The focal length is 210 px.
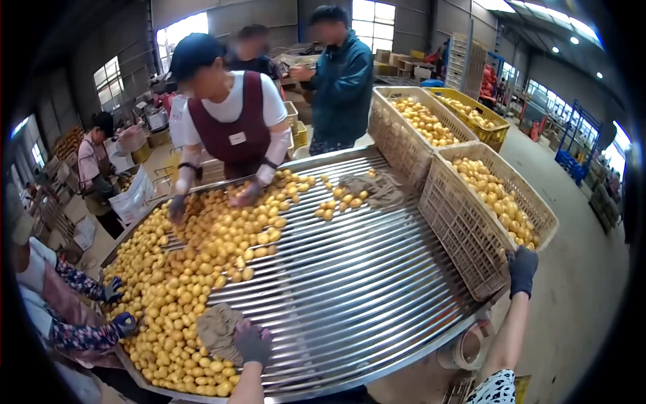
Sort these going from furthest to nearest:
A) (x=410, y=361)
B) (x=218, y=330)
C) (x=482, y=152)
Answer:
(x=482, y=152) → (x=218, y=330) → (x=410, y=361)

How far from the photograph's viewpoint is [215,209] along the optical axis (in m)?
0.873

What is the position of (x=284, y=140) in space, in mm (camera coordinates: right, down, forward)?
(-162, -238, 848)

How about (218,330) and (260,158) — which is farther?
(260,158)

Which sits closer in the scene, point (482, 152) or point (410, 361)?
point (410, 361)

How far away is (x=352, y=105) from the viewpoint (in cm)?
122.8

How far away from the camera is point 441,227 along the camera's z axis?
0.716 meters

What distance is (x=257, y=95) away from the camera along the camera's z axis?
0.702m

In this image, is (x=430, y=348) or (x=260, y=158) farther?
(x=260, y=158)

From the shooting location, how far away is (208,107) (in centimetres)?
66.1

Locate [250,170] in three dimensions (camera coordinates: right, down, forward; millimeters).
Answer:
(-350, -123, 947)

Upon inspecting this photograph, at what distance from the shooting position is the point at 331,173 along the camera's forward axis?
1.049 meters

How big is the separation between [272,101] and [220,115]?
0.698 feet

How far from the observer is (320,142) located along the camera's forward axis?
1565 millimetres

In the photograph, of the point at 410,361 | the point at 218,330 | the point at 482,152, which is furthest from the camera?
the point at 482,152

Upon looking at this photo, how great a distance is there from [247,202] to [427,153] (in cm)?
77.2

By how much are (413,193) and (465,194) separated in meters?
0.352

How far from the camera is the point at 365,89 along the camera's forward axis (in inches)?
43.99

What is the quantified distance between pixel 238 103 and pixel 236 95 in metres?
0.036

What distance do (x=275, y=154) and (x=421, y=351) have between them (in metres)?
0.891

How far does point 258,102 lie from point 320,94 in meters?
0.540

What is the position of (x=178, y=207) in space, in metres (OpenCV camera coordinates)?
(-0.666, 0.051, 0.785)

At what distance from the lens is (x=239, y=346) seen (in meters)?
0.461
